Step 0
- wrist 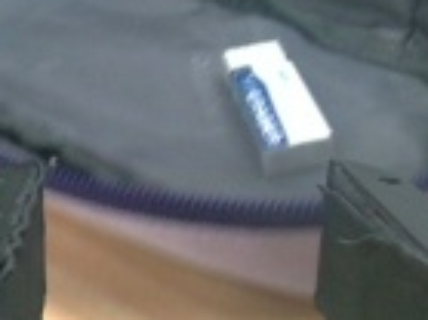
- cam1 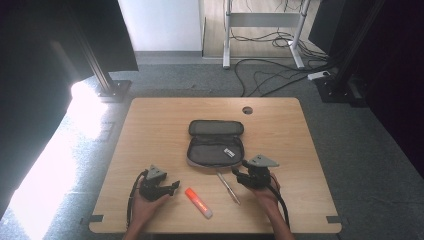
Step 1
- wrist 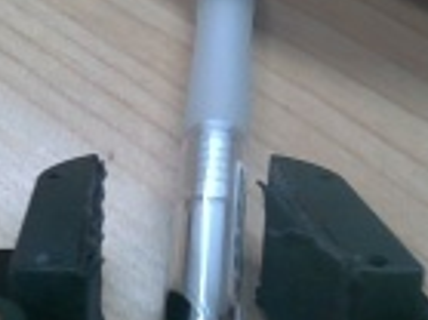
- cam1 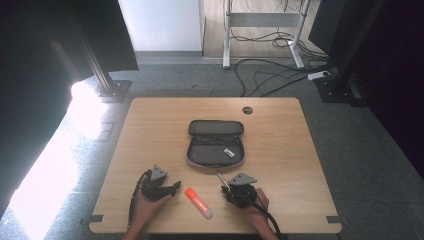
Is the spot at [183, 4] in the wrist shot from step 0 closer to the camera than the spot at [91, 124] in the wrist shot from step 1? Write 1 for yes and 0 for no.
0

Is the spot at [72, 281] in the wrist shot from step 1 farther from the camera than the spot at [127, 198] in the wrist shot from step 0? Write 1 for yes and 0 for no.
0

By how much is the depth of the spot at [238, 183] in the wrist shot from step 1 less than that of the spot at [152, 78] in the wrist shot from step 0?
9.3 cm

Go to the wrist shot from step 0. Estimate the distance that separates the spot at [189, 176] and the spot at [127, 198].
4.7 cm

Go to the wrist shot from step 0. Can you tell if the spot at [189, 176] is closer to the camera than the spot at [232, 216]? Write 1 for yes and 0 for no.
0

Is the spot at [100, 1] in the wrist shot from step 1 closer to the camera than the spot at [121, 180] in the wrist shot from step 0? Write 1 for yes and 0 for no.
1

